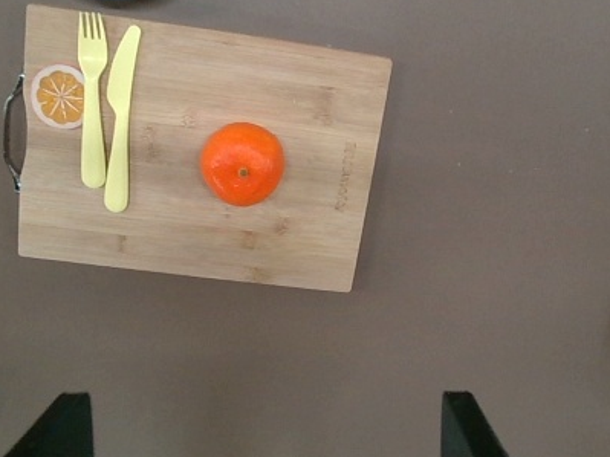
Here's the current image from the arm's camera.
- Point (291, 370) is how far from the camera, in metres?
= 0.65
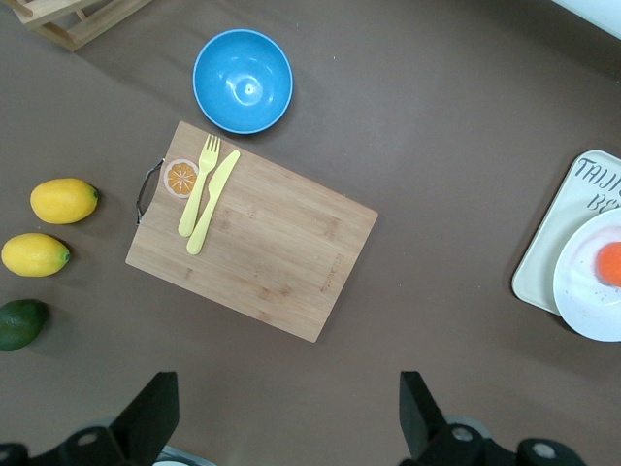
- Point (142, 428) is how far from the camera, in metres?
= 0.12
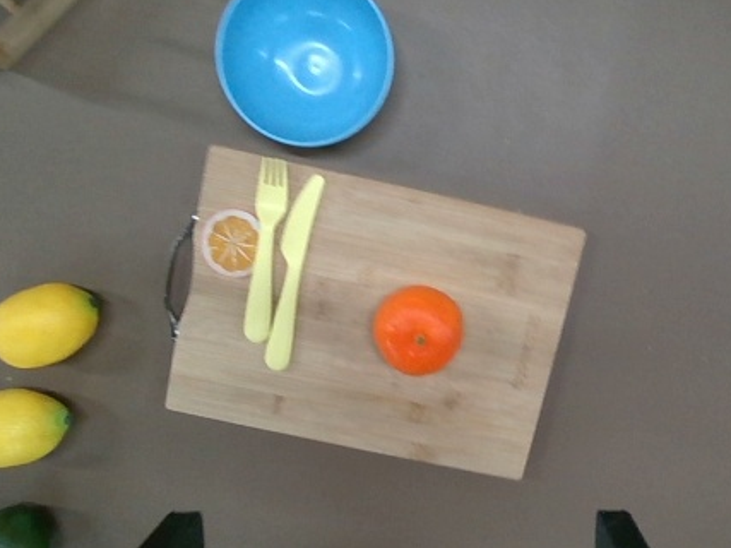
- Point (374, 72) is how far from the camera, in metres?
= 0.54
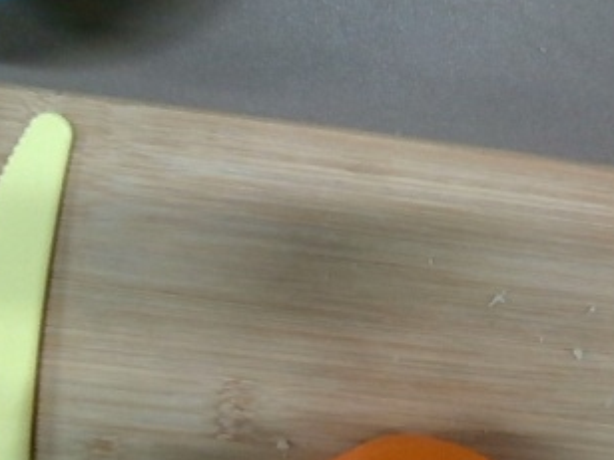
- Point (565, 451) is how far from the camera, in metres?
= 0.22
